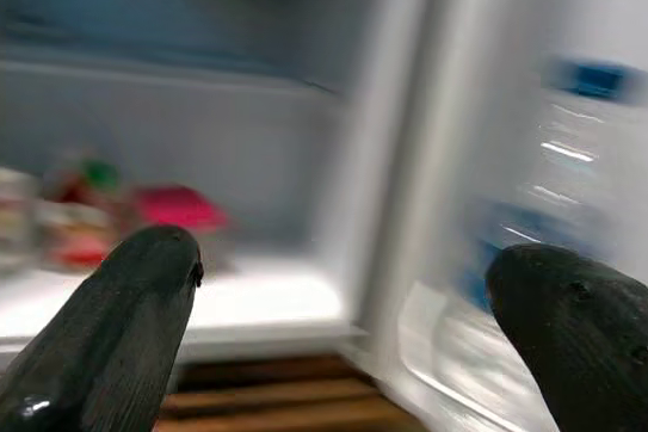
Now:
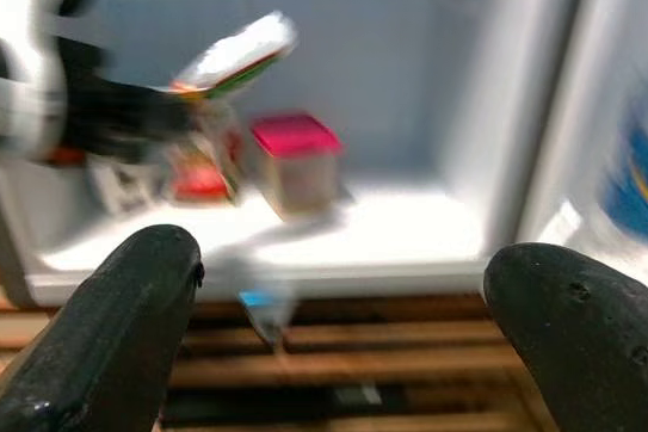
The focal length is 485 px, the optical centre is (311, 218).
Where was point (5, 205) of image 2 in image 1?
out of view
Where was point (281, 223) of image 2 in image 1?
hidden
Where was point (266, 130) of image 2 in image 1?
[151, 200]
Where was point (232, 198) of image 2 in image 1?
hidden
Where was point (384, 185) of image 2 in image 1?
[261, 256]
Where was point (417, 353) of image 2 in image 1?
[290, 412]
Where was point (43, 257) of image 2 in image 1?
out of view
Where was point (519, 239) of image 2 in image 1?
[376, 306]
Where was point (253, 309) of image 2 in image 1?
hidden
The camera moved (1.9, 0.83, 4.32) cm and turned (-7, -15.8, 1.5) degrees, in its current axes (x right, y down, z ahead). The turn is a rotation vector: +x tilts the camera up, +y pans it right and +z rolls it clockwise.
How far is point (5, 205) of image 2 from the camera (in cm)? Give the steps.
Same point in image 1: out of view, so can't triangulate
Depth by eye ≈ 34.3 cm
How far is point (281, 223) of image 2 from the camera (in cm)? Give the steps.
Same point in image 1: hidden, so can't triangulate
Depth by eye ≈ 42.4 cm
